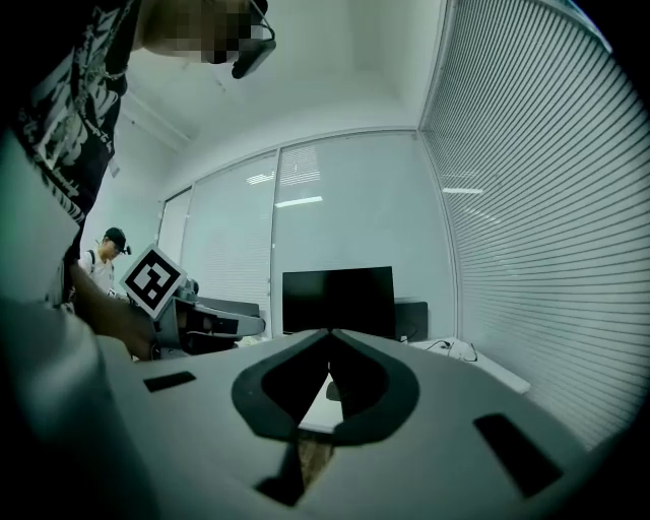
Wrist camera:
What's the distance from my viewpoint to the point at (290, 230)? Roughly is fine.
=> The depth is 43 in.
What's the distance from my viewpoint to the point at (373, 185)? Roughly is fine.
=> The depth is 40 in.
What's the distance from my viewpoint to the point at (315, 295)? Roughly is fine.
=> The depth is 32 in.
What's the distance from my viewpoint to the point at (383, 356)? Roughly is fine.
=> The depth is 3 in.
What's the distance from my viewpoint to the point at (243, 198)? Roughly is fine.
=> The depth is 49 in.
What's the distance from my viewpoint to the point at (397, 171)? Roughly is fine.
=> The depth is 39 in.
